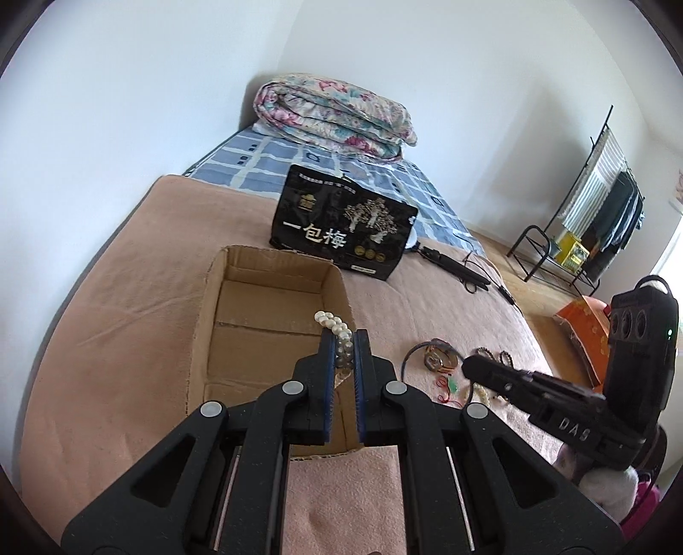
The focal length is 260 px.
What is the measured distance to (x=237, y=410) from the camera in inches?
2.78

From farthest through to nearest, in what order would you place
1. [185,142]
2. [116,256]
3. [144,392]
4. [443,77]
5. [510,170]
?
[510,170] → [443,77] → [185,142] → [116,256] → [144,392]

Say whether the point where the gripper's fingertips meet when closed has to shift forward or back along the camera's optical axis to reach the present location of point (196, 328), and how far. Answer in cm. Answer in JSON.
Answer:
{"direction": "forward", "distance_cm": 9.7}

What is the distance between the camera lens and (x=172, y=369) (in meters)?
0.236

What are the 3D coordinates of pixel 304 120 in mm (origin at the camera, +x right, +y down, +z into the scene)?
(-159, -624, 976)

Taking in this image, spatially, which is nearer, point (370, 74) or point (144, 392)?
point (144, 392)

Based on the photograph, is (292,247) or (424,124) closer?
(292,247)

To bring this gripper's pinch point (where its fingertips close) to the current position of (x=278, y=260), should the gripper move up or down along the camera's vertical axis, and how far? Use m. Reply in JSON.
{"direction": "up", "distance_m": 0.047}

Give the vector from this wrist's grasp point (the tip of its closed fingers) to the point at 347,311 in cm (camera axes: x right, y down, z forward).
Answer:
(0.7, 1.8, 19.2)

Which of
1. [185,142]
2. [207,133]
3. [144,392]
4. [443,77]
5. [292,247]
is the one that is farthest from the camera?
[443,77]

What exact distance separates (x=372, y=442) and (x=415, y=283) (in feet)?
1.604

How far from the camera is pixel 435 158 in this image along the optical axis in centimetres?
160.3

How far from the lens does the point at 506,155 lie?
5.155 feet

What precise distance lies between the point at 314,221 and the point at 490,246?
1.969 m

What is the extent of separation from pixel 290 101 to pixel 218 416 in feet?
3.714

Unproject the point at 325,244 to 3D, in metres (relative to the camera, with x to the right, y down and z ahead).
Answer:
(-0.028, -0.042, 0.452)

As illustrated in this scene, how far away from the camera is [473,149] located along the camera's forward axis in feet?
5.102

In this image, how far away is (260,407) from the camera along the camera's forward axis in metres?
0.069

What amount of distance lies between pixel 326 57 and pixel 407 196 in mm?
998

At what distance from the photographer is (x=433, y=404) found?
71 mm

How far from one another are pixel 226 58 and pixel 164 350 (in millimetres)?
761

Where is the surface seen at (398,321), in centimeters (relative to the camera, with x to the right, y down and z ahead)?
(9.3, 8.7, 42.7)

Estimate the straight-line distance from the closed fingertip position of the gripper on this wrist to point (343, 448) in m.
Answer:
0.197

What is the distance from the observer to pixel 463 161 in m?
1.615

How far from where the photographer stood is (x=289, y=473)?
0.205 m

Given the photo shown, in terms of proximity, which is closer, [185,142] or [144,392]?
[144,392]

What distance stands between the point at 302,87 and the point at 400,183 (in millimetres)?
579
